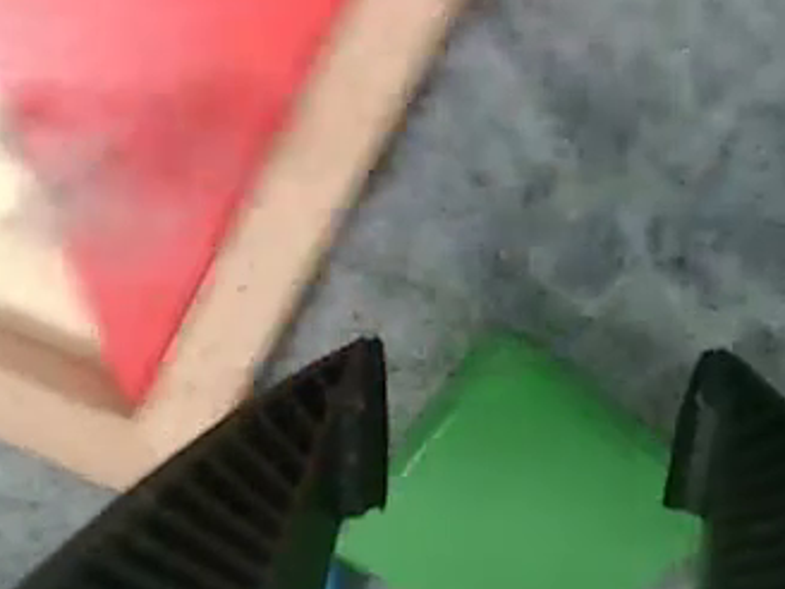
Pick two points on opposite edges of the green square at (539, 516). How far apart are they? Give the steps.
Physical size ≈ 3.6 cm
Edge pixels: (410, 433), (647, 587)
Size in the image = √((647 − 410)² + (587 − 433)²) = 283 px
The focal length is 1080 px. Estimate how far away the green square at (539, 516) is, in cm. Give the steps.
Distance = focal length × physical size / size in the image = 1080 × 3.6 / 283 = 13.7 cm
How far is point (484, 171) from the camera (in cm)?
13.0
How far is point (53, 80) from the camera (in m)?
0.117
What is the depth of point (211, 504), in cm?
9.7
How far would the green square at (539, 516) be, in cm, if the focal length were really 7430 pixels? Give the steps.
Distance = focal length × physical size / size in the image = 7430 × 3.6 / 283 = 94.5 cm
